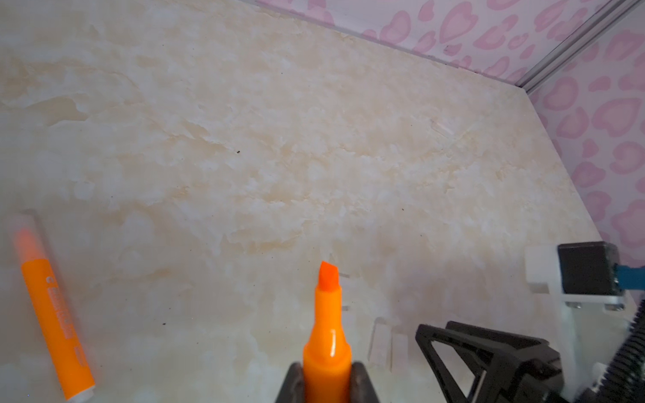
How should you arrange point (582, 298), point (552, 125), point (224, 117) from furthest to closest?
point (552, 125)
point (224, 117)
point (582, 298)

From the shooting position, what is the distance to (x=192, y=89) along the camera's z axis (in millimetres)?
332

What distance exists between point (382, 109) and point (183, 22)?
0.29 metres

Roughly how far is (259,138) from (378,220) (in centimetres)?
17.0

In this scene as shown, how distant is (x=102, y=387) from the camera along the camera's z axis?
19.8 centimetres

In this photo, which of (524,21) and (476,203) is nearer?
(476,203)

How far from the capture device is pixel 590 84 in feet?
2.05

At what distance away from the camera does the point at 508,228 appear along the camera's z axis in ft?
1.48

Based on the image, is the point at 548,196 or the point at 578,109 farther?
the point at 578,109

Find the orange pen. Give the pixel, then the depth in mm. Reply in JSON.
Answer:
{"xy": [328, 358], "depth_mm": 79}

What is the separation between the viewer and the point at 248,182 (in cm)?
30.9

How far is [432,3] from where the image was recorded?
1.730 feet

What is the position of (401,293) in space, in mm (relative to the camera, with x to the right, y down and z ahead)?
(90, 99, 323)

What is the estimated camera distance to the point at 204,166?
11.72 inches

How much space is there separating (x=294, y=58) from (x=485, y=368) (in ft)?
1.34

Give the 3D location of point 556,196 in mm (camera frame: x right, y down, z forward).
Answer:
(453, -8, 550)

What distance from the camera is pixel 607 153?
59.1 cm

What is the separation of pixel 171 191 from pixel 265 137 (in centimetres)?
11.8
